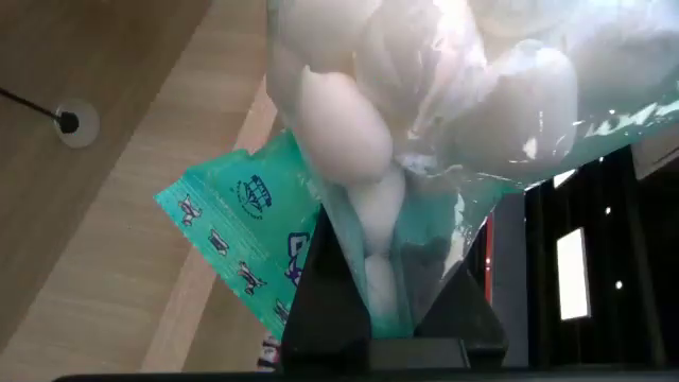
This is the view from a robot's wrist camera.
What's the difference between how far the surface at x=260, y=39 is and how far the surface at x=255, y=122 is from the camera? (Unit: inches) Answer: Roughly 10.0 inches.
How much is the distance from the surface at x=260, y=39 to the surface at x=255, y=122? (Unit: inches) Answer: It comes to 12.5 inches.
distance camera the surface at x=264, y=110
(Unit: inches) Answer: It's 11.3 inches away.
